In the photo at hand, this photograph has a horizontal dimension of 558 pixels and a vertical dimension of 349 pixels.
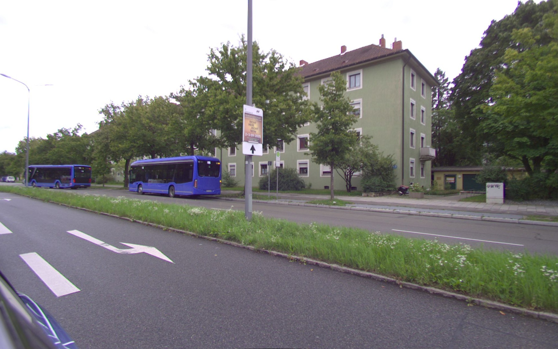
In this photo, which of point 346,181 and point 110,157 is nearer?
point 346,181

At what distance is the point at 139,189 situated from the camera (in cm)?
2776

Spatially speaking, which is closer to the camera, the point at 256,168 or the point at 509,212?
the point at 509,212

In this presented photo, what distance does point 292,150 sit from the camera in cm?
3470

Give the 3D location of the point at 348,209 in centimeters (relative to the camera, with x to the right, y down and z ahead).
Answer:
(409, 194, 1621)

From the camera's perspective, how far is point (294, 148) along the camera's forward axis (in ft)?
113

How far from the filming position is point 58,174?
1722 inches

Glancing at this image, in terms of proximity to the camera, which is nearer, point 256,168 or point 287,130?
point 287,130

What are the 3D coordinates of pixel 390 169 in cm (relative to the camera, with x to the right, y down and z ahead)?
(1026, -36, 2580)

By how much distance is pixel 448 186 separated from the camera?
104ft

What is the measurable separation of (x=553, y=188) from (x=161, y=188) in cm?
2669

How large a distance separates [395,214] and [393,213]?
0.42 meters

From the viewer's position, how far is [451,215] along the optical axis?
12.9 m

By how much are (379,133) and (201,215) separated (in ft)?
78.2

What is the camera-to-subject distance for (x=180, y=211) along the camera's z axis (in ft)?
28.6

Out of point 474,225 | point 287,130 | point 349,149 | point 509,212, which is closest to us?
point 474,225

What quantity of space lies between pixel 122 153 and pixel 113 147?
1296mm

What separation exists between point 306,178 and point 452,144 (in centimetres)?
2006

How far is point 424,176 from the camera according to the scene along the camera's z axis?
32588 mm

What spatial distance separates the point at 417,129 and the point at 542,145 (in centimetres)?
1446

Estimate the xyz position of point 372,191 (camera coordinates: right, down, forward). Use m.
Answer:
(7.59, 1.39, 22.60)

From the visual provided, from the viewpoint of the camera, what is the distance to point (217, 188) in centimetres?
2306

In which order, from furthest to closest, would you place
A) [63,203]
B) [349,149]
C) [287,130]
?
[287,130]
[349,149]
[63,203]
